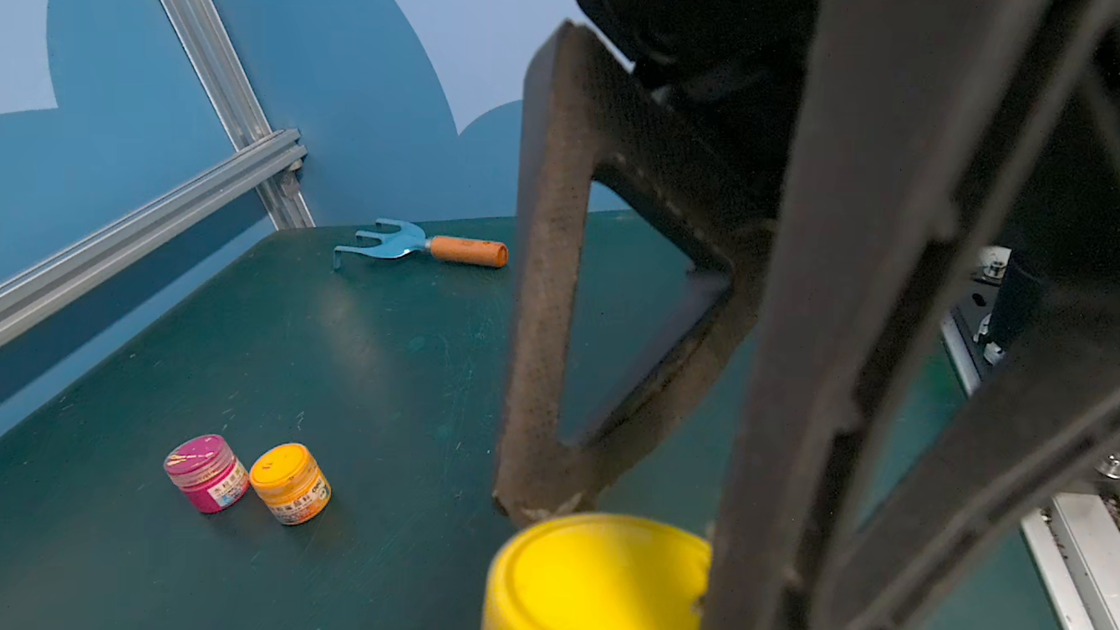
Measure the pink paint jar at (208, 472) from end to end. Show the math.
Real size: about 4.3 cm
Edges: (185, 443), (232, 504)
Apparent size = sqrt((232 - 185)^2 + (504 - 443)^2) = 77 px
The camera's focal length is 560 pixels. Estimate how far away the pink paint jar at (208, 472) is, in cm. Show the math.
Depth = focal length * real size / apparent size = 560 * 4.3 / 77 = 31.3 cm
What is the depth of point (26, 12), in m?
0.45
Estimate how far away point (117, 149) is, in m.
0.52
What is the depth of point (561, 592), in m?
0.07
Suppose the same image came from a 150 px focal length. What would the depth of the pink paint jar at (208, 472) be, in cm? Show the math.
Depth = focal length * real size / apparent size = 150 * 4.3 / 77 = 8.4 cm
